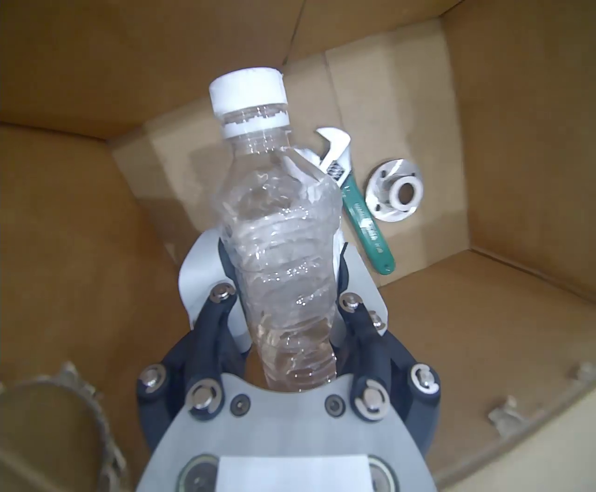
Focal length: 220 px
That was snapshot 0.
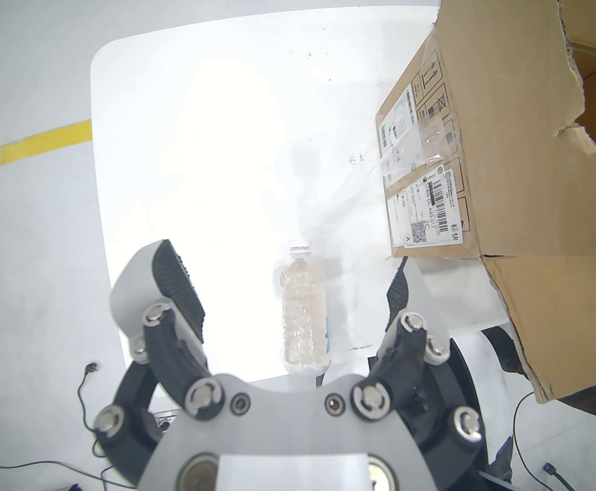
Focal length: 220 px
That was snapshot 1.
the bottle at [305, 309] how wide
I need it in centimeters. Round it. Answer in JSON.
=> {"result_cm": 6}
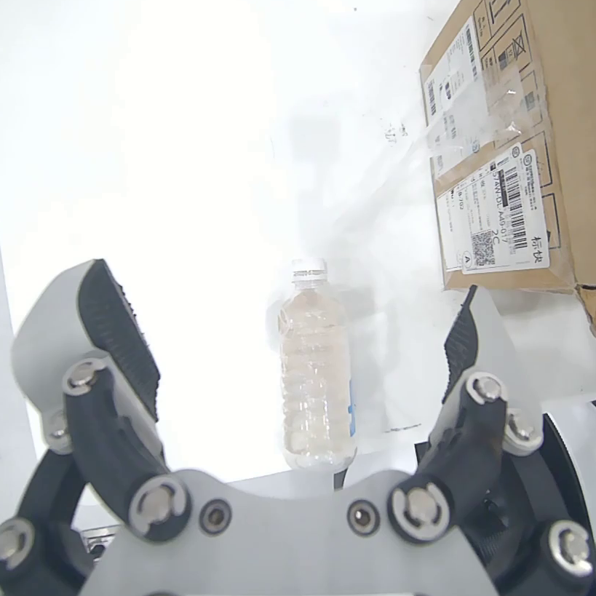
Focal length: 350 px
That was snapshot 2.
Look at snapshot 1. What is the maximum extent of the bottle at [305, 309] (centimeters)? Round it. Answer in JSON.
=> {"result_cm": 17}
